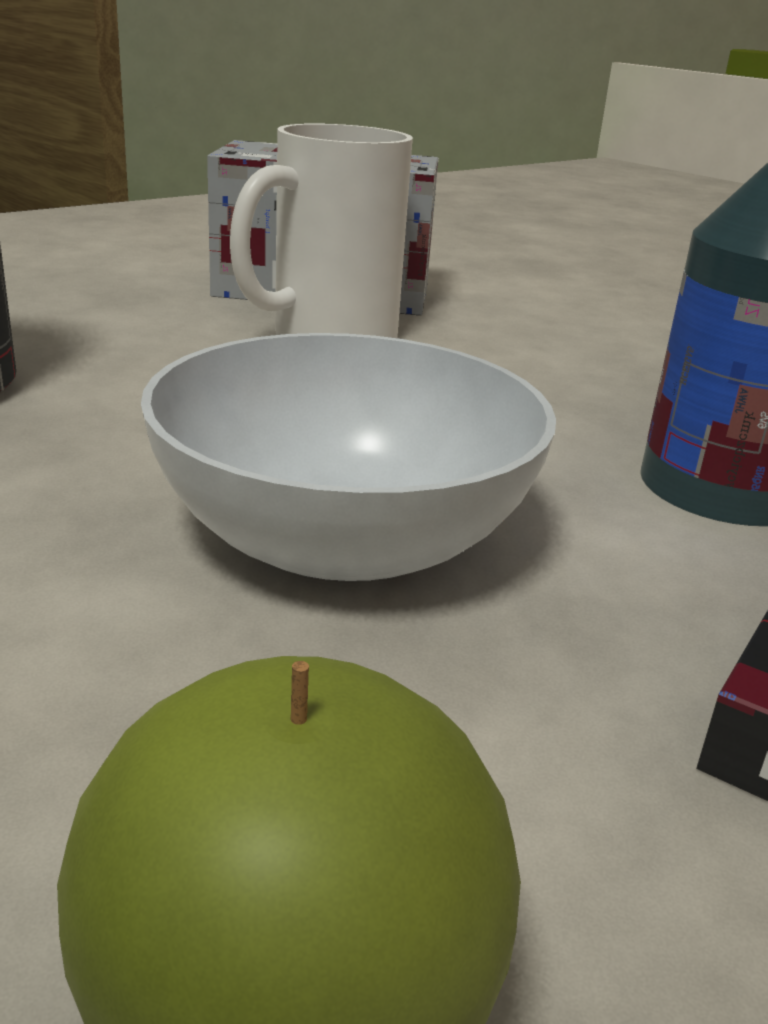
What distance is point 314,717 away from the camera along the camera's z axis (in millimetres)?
145

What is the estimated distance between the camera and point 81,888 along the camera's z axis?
0.138 m

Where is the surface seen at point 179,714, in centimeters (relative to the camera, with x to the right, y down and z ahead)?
(-3.2, 3.2, 15.0)

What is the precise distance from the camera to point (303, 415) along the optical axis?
1.212 feet

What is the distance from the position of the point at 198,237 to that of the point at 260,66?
2.432 m

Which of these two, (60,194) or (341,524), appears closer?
(341,524)

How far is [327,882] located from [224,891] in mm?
14

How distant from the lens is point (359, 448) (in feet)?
1.215

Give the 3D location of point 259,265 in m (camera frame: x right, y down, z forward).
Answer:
(-0.075, -0.148, 0.567)

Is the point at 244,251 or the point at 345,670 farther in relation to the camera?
the point at 244,251

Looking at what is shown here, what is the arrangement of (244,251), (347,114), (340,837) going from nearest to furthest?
(340,837), (244,251), (347,114)

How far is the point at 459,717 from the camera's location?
254 mm

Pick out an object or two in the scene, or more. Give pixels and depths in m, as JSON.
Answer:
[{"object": "mug", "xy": [330, 229], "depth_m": 0.473}]

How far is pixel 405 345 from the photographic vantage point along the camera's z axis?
0.367m

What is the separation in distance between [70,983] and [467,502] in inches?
6.30

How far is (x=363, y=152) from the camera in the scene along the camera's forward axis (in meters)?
0.457

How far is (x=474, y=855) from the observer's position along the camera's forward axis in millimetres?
140

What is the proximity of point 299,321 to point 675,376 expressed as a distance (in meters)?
0.216
